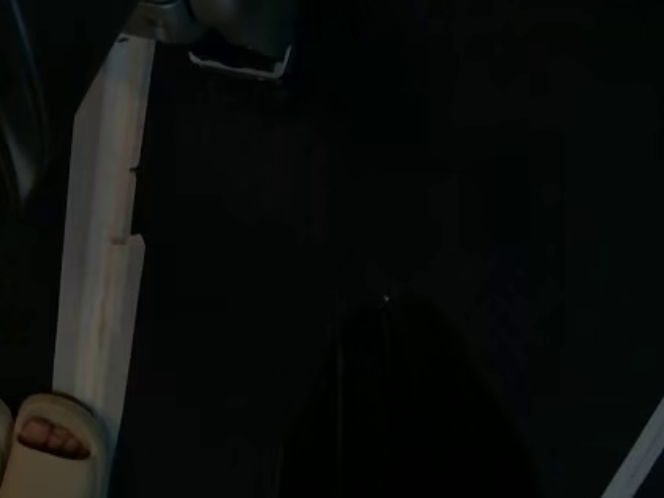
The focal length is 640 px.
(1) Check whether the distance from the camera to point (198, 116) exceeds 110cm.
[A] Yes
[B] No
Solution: B
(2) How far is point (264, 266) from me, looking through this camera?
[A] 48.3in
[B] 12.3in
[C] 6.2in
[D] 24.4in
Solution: D
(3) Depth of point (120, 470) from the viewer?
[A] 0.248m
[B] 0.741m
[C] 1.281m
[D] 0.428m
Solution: B
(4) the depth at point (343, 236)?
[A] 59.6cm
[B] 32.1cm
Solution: A
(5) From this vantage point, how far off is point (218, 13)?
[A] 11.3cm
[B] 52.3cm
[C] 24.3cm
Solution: C
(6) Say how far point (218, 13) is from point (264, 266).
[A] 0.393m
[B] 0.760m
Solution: A
